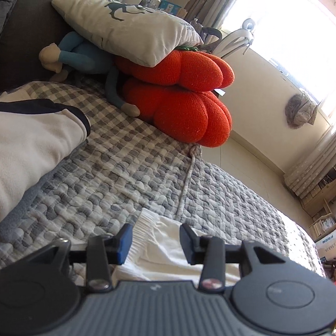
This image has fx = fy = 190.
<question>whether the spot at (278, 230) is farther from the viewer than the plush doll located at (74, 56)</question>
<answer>Yes</answer>
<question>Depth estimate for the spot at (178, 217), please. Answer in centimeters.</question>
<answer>About 30.9 centimeters</answer>
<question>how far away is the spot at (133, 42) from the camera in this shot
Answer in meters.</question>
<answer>About 0.368 meters</answer>
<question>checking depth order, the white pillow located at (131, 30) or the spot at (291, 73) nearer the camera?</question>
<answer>The white pillow located at (131, 30)</answer>
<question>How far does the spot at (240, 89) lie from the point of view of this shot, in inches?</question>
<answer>About 80.0 inches</answer>
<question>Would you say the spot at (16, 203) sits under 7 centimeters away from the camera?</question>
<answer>No</answer>
